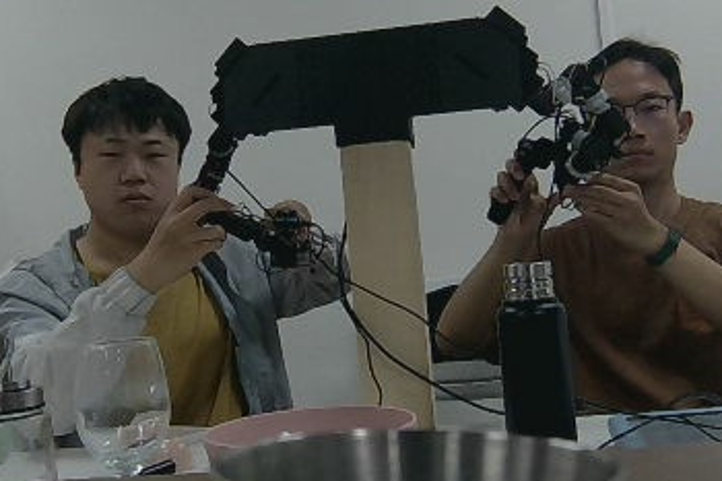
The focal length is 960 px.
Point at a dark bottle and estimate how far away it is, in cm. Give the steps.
Location: (533, 343)
Edge pixels: (499, 354), (567, 348)
Apparent size = √((567 - 499)² + (354 - 348)²) = 68 px
Physical size ≈ 6.7 cm
Depth = focal length · physical size / apparent size = 960 · 6.7 / 68 = 94.6 cm
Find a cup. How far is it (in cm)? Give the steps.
Location: (120, 395)
Edge pixels: (77, 413), (167, 401)
Apparent size = √((167 - 77)² + (413 - 401)²) = 91 px
Physical size ≈ 7.1 cm
Depth = focal length · physical size / apparent size = 960 · 7.1 / 91 = 74.9 cm
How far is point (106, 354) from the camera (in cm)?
76.7
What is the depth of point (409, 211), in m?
1.26
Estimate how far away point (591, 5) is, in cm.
251.9
